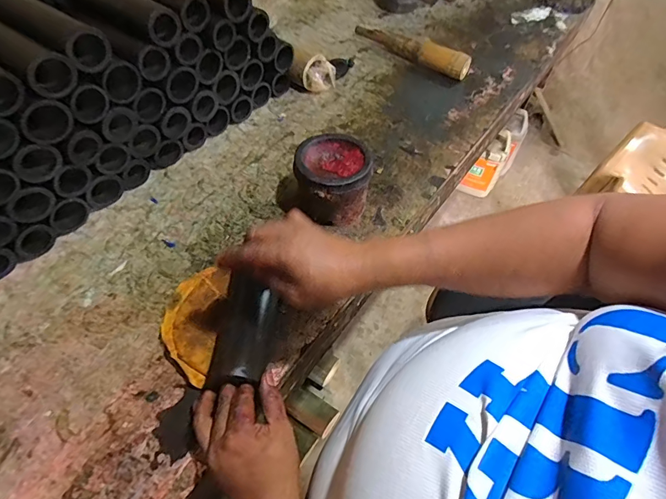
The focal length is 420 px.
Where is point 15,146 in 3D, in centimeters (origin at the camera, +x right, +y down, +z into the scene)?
(-37.4, -12.3, 51.4)

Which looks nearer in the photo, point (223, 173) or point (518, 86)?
point (223, 173)

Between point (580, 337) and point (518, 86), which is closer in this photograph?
point (580, 337)

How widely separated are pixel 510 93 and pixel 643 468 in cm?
83.9

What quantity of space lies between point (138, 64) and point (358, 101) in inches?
16.04

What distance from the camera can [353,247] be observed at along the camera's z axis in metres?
0.423

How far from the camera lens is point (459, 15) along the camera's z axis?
1.077 m

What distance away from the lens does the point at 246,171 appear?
70.9 centimetres

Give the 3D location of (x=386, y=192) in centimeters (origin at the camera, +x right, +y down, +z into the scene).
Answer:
(9.0, -9.6, 68.4)

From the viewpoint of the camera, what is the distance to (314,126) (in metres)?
0.783

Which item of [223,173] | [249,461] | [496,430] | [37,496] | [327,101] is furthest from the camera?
[327,101]

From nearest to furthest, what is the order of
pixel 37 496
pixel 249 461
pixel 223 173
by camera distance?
pixel 249 461 < pixel 37 496 < pixel 223 173

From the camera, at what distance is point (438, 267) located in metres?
0.401

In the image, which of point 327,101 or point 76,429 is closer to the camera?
point 76,429

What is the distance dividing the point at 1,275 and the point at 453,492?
2.019 ft

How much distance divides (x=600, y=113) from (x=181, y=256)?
5.554 feet

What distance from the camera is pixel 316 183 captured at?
0.569 metres

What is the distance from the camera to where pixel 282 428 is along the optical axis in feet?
1.374

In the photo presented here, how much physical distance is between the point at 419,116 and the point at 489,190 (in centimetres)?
69.4

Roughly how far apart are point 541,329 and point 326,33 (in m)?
0.898

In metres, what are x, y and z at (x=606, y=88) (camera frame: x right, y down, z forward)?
(1.101, -0.649, 1.597)

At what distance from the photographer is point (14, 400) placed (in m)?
0.493

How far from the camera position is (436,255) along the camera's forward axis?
1.311ft
